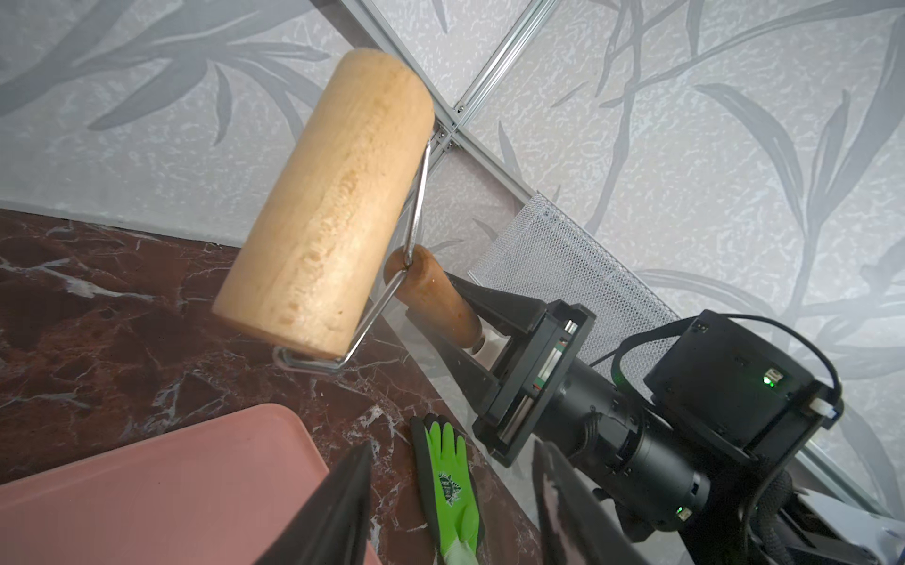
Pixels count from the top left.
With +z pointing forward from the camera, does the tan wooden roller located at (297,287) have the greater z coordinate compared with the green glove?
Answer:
no
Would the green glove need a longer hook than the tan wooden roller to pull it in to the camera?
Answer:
yes
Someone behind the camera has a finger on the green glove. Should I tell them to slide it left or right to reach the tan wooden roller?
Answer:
left
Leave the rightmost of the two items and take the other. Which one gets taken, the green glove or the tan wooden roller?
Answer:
the tan wooden roller
